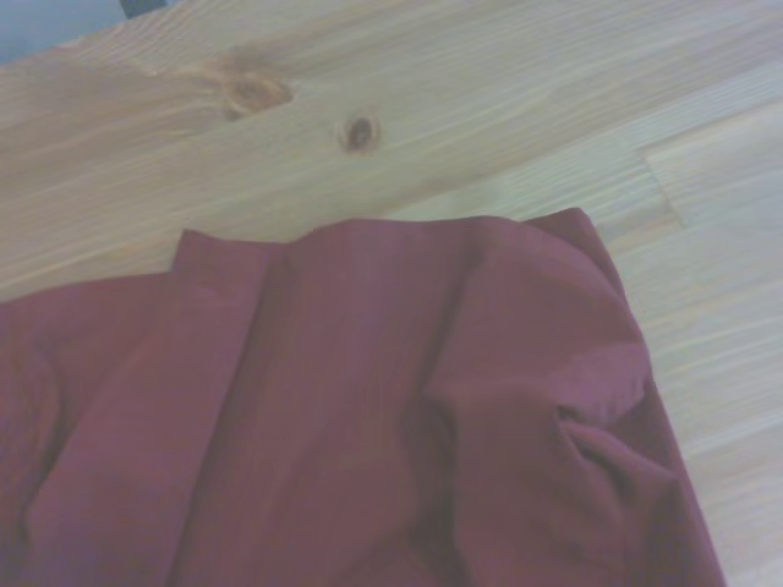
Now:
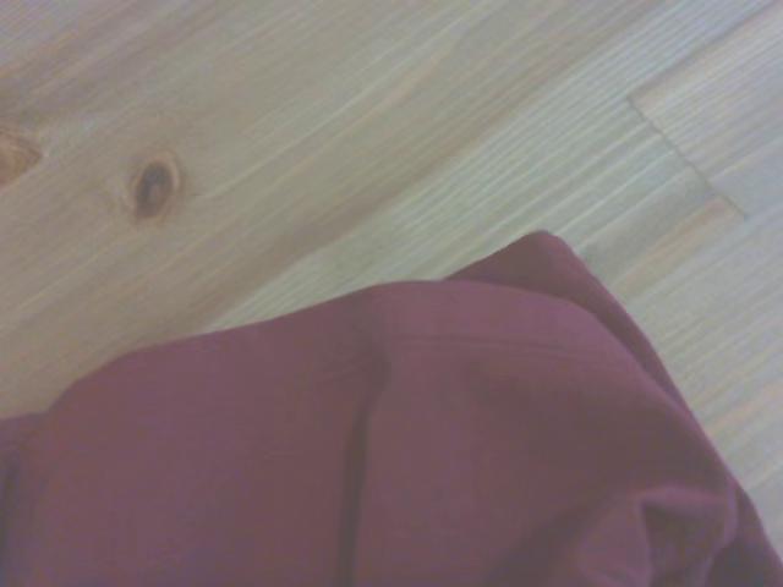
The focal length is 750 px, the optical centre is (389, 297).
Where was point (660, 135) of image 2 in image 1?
[651, 173]
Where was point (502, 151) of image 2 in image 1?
[565, 161]
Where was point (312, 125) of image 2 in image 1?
[459, 119]
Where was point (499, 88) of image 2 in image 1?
[571, 125]
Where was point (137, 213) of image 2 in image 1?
[348, 146]
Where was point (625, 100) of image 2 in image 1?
[638, 150]
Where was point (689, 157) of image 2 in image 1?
[664, 188]
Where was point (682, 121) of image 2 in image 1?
[665, 169]
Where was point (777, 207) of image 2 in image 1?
[702, 225]
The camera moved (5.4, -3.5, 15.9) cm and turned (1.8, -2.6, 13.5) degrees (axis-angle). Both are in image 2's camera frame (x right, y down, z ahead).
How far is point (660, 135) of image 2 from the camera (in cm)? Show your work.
Same point in image 1: (651, 173)
Lens distortion: small
With the camera's turn undone = (651, 173) rotated by (-1.8, 2.6, -13.5) degrees = (654, 133)
Disparity in x = 654 - 660 = -6 px, too small to triangulate
Estimated depth: about 19.9 cm
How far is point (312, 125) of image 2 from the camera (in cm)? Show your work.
Same point in image 1: (459, 119)
Lens distortion: small
With the camera's turn undone = (459, 119) rotated by (-1.8, 2.6, -13.5) degrees = (452, 128)
Disparity in x = 452 - 312 = 140 px
Pixels from centre = 452 - 389 = 63 px
Depth = (focal length * move right - pixels from centre * move ahead) / disparity = (750 * 5.4 - 63 * 15.9) / 140 = (4050 - 1001.7) / 140 = 3048.3 / 140 = 21.8 cm
